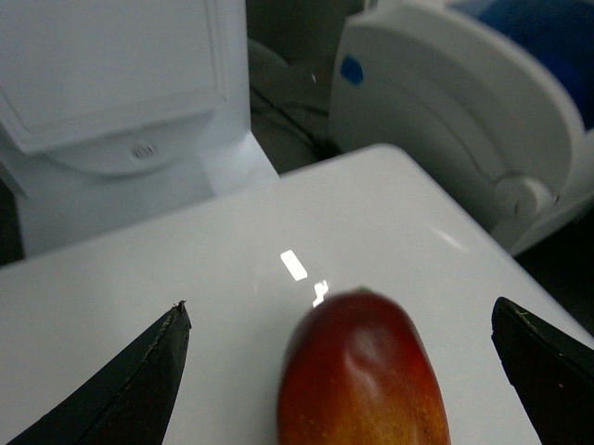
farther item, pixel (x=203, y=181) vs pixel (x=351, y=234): pixel (x=203, y=181)
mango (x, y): (x=364, y=380)
